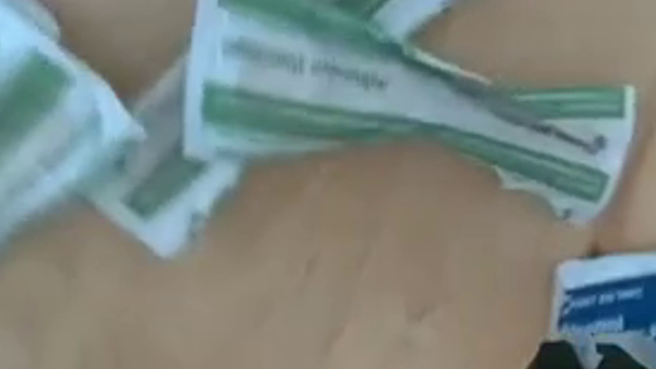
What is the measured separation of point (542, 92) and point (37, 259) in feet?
0.324

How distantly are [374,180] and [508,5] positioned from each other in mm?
43

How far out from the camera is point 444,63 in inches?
5.71

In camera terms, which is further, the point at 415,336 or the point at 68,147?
the point at 415,336

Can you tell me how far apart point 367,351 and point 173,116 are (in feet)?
0.201

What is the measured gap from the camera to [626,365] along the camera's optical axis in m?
0.090

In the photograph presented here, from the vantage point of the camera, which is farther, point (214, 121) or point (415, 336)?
point (415, 336)

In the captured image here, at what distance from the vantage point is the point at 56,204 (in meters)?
0.146

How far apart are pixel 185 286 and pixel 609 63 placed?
0.095 metres

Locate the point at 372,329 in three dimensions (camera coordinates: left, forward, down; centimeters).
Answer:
(-0.9, 16.3, 3.0)

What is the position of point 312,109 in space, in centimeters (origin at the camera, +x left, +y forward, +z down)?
(0.2, 14.1, -1.3)

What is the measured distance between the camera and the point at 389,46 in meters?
0.144

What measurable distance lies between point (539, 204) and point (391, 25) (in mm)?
48

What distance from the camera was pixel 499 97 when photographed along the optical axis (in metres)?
0.148

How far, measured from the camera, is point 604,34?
15.1cm

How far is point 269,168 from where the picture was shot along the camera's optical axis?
151mm

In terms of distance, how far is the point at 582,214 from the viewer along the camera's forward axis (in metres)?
0.158

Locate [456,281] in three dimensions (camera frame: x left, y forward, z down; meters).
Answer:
(-0.027, 0.162, 0.020)

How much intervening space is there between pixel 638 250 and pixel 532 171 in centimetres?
3.5

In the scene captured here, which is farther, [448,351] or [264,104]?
[448,351]

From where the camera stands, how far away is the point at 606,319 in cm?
16.5
